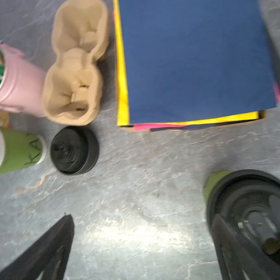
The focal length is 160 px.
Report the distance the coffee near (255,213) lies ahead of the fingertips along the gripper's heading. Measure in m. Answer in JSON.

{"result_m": 0.038}

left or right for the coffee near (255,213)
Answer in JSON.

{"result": "right"}

